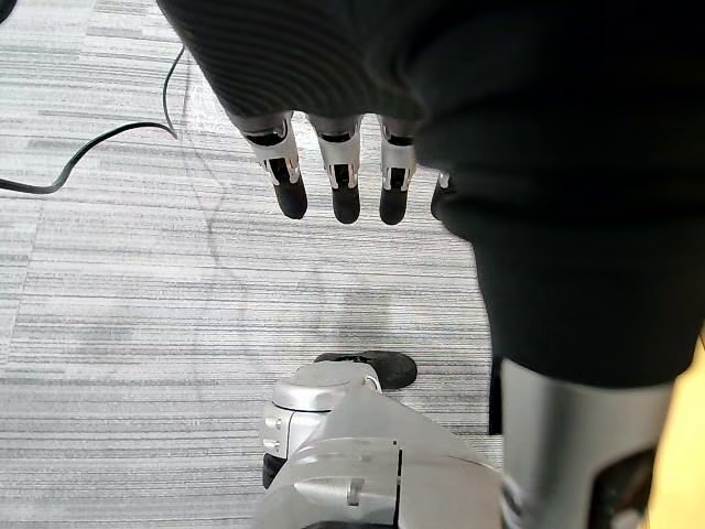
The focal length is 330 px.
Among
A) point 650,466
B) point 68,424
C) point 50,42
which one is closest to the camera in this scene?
point 650,466

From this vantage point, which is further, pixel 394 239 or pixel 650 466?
pixel 394 239

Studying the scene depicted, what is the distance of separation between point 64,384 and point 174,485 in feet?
0.800

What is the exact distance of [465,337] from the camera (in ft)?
1.984

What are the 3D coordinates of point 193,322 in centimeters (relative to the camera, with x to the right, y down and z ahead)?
(-29.5, 8.5, 57.3)

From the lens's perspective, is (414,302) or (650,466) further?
(414,302)

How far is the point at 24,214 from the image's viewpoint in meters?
0.584

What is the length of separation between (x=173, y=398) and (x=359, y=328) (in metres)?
0.326

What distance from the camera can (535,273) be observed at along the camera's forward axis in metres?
0.053

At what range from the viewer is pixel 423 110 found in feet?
0.199

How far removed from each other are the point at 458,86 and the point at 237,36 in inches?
1.78

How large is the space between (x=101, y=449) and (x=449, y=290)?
634mm

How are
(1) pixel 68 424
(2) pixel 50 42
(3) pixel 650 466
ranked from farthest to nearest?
(2) pixel 50 42 → (1) pixel 68 424 → (3) pixel 650 466

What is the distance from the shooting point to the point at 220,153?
649mm

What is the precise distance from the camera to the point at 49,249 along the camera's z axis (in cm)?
57.7

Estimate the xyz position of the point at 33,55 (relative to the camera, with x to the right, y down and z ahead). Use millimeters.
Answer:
(-661, -430, 649)

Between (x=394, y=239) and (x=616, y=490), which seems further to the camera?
(x=394, y=239)

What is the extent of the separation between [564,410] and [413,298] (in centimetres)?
55.9

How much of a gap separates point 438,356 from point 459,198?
22.23 inches

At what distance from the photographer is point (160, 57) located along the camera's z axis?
68.4 cm

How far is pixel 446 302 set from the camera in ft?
2.028

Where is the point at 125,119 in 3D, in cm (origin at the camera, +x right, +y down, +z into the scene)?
(-46.2, -29.4, 64.3)

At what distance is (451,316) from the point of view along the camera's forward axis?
2.006 feet
